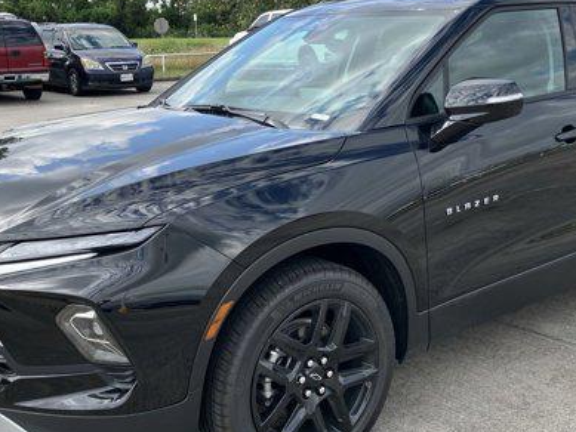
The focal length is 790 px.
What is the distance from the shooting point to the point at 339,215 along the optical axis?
276cm

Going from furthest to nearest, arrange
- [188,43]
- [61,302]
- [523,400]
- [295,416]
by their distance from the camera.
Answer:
1. [188,43]
2. [523,400]
3. [295,416]
4. [61,302]

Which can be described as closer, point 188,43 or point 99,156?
point 99,156

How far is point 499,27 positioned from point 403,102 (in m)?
0.73

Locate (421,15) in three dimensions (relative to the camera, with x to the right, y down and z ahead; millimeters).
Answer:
(582, -874, 3451)

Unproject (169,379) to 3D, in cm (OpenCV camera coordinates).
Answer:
(-37, 51, 246)

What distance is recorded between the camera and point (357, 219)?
282cm

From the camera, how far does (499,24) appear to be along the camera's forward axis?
348 centimetres

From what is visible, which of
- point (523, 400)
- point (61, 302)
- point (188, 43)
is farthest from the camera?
point (188, 43)

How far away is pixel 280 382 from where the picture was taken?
2.70 m

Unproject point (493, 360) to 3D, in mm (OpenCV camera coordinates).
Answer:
(1006, 706, 3812)

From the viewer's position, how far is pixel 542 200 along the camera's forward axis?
3466 millimetres

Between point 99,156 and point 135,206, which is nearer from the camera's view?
point 135,206

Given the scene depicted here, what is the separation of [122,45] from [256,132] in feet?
56.3

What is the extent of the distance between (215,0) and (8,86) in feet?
71.6

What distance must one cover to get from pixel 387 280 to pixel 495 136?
78cm

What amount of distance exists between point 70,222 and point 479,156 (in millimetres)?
1638

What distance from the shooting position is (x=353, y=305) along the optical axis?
2.84m

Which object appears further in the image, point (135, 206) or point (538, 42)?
point (538, 42)

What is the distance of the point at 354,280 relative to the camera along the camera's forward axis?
2.84 metres

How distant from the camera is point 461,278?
3.21 meters

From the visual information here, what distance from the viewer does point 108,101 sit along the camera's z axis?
17.3 metres

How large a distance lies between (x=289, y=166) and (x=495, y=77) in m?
1.19
